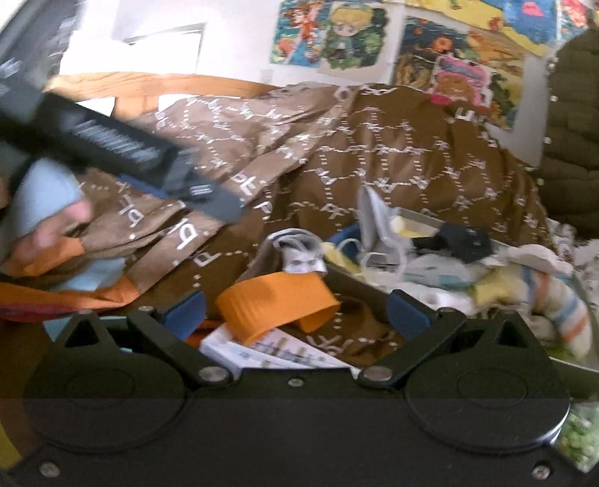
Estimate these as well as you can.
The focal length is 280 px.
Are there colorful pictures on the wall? Yes, there are several.
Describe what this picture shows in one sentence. A gripper is in front of a bed with patterned brown bedding, where a box of mixed cloth items sits near an orange band-like object, with colorful pictures on the wall behind.
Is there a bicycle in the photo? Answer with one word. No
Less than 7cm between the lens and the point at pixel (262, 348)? no
